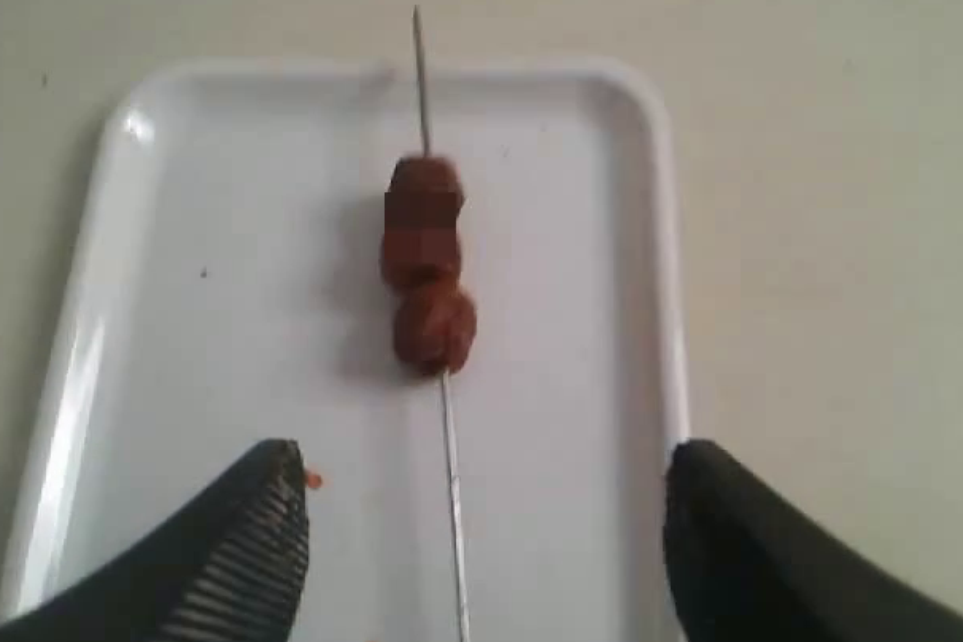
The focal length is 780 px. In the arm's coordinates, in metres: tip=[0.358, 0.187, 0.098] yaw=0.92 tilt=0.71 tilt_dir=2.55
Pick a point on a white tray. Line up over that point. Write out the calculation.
White tray: at (226, 321)
Where the gripper would land: (499, 530)
Offset right in the image ≈ -0.088 m
Offset up in the image ≈ 0.064 m
Image right, in the arm's axes = (cos(yaw), sin(yaw)) = (cos(0.92), sin(0.92)) = (0.606, 0.796)
Image up, in the arm's axes = (-sin(yaw), cos(yaw)) = (-0.796, 0.606)
Move = offset right × image right + offset up × image up = -0.088 × (0.606, 0.796) + 0.064 × (-0.796, 0.606) = (-0.104, -0.031) m
Target = tip + move = (0.358, 0.187) + (-0.104, -0.031) = (0.254, 0.156) m
Distance to move = √((-0.104)² + (-0.031)²) = 0.109 m
Lined up already (within 0.02 m)? 0.109 ≥ 0.02, so no
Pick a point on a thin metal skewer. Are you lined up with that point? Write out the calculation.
Thin metal skewer: at (417, 19)
Where the gripper would land: (499, 530)
Offset right in the image ≈ -0.031 m
Offset up in the image ≈ 0.179 m
Image right, in the arm's axes = (cos(yaw), sin(yaw)) = (cos(0.92), sin(0.92)) = (0.606, 0.796)
Image up, in the arm's axes = (-sin(yaw), cos(yaw)) = (-0.796, 0.606)
Move = offset right × image right + offset up × image up = -0.031 × (0.606, 0.796) + 0.179 × (-0.796, 0.606) = (-0.161, 0.084) m
Target = tip + move = (0.358, 0.187) + (-0.161, 0.084) = (0.197, 0.271) m
Distance to move = √((-0.161)² + 0.084²) = 0.182 m
Lined up (within 0.02 m)? 0.182 ≥ 0.02, so no
